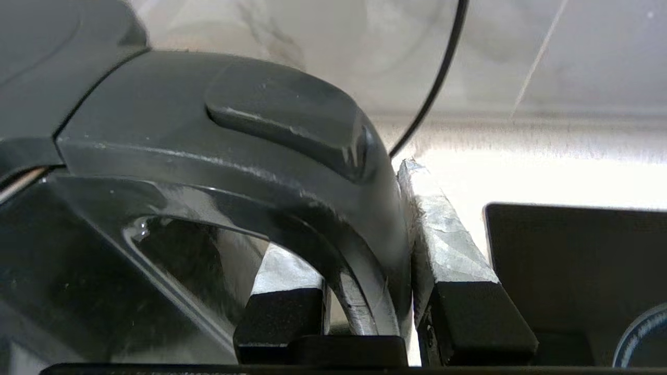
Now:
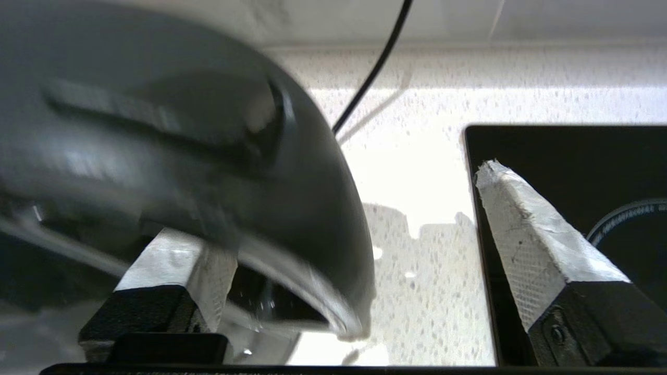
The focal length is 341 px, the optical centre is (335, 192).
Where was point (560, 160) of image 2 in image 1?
[587, 245]
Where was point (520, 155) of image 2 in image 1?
[544, 238]
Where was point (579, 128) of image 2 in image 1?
[606, 211]
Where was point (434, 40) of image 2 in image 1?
[455, 116]
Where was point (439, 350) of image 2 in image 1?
out of view
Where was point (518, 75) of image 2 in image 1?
[541, 151]
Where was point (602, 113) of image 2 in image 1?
[630, 195]
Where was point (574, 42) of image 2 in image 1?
[598, 122]
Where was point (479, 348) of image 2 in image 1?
out of view
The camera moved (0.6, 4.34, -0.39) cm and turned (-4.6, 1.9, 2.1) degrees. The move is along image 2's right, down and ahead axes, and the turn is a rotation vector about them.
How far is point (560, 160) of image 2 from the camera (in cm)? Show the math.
Same point in image 1: (587, 245)
Lens distortion: small
Corrected for the turn = (587, 245) rotated by (4.6, -1.9, -2.1) degrees = (569, 208)
Disparity in y = 208 - 160 = 48 px
Pixels from centre = 208 - 192 = 16 px
Depth = (focal length * move down - pixels from centre * move ahead) / disparity = (341 * 4.34 - 16 * (-0.39)) / 48 = (1479.94 - (-6.24)) / 48 = 1486.18 / 48 = 31.0 cm
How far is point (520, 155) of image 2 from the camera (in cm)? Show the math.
Same point in image 1: (544, 238)
Lens distortion: small
Corrected for the turn = (544, 238) rotated by (4.6, -1.9, -2.1) degrees = (528, 202)
Disparity in y = 202 - 155 = 47 px
Pixels from centre = 202 - 192 = 10 px
Depth = (focal length * move down - pixels from centre * move ahead) / disparity = (341 * 4.34 - 10 * (-0.39)) / 47 = (1479.94 - (-3.9)) / 47 = 1483.84 / 47 = 31.6 cm
